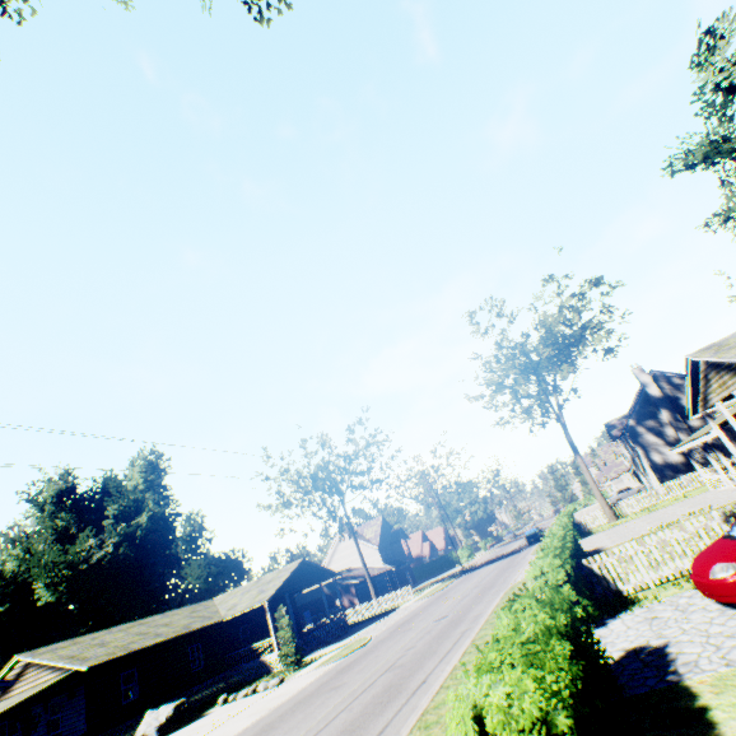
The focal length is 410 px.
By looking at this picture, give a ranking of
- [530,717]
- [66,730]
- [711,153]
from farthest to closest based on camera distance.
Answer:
[711,153]
[66,730]
[530,717]

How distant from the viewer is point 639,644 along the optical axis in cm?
816

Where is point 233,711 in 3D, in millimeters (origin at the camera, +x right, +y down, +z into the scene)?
(-6557, 16819, 19504)

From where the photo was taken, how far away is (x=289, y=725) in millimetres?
12909

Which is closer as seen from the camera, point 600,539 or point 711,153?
point 600,539

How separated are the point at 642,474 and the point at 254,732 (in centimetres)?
4784

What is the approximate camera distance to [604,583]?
39.6ft

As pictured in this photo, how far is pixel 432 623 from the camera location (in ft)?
69.0

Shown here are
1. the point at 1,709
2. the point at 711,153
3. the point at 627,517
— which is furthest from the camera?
the point at 711,153

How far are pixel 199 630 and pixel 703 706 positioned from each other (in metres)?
33.2

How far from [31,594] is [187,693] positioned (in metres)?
28.8

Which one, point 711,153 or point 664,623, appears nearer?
point 664,623

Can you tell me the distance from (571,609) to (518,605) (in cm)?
85

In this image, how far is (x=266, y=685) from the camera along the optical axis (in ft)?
71.6

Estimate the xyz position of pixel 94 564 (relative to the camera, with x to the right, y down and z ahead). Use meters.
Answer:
(-27.82, 20.14, 41.39)

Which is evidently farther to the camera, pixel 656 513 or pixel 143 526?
pixel 143 526

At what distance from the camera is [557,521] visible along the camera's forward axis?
3239 cm

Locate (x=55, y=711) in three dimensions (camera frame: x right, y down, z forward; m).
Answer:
(-22.07, 24.30, 28.38)

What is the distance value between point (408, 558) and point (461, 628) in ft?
176

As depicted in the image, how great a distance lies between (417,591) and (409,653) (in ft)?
113

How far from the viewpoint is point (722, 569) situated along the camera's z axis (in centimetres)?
796

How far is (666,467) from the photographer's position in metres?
39.4

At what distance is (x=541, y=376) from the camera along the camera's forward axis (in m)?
41.3
